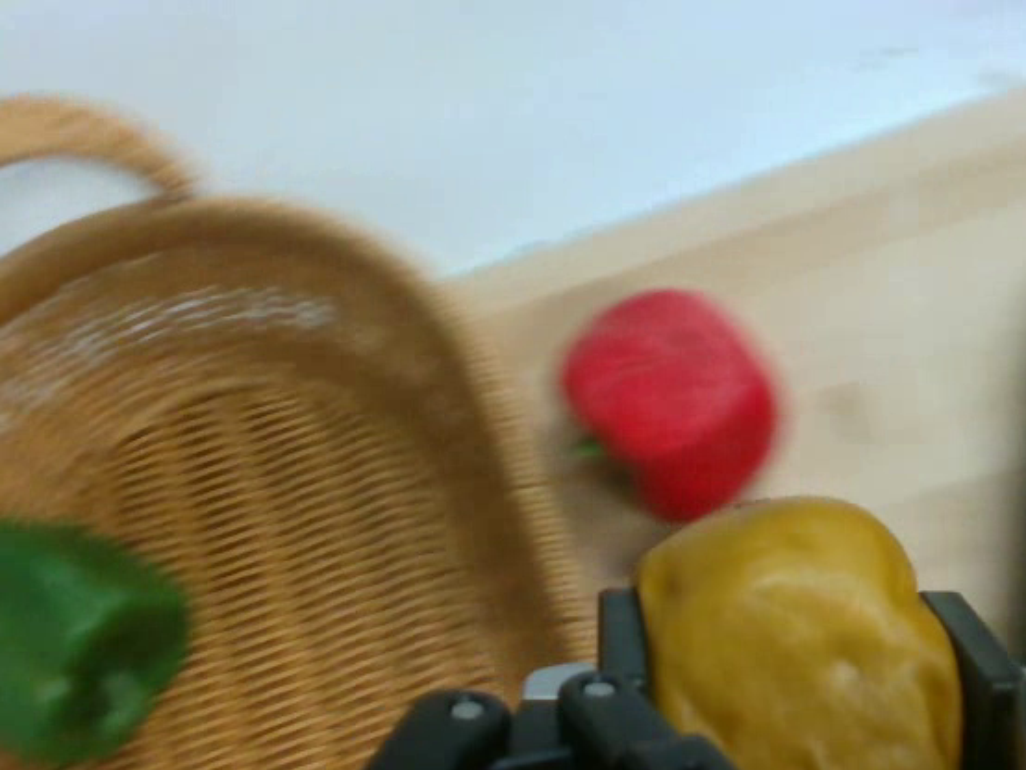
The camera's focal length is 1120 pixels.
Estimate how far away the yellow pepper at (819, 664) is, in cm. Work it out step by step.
Actual size ~ 4.1 cm
Edge pixels: (655, 691), (951, 644)
Apparent size = sqrt((951 - 655)**2 + (691 - 644)**2) = 300 px
Distance = focal length * actual size / apparent size = 1120 * 4.1 / 300 = 15.3 cm
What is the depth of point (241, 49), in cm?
46.9
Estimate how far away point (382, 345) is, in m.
0.398
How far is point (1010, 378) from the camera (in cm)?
40.6
